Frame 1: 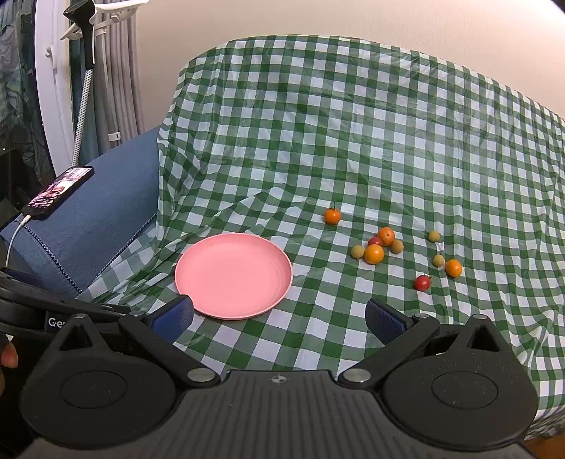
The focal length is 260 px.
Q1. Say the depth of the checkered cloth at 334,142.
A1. 651 mm

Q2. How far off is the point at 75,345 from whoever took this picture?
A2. 66 mm

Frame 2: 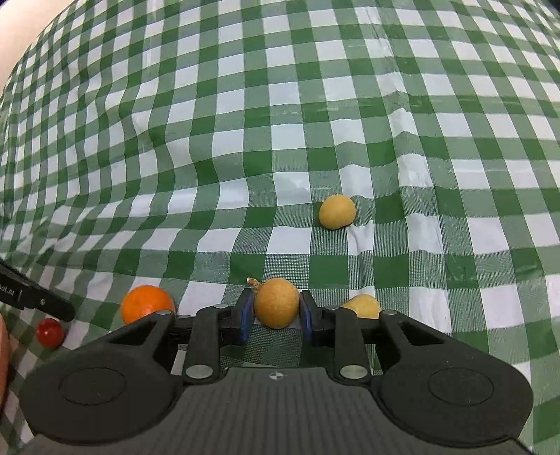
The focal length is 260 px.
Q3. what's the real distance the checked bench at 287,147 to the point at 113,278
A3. 211 mm

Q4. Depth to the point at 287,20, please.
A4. 253 mm

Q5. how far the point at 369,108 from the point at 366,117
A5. 12 mm

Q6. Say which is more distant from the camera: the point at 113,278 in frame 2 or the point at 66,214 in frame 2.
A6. The point at 66,214 in frame 2

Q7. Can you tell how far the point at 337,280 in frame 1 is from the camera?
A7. 463 mm

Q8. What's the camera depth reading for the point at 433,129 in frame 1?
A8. 605 mm

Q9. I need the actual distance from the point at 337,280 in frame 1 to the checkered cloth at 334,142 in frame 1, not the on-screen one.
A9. 378 mm

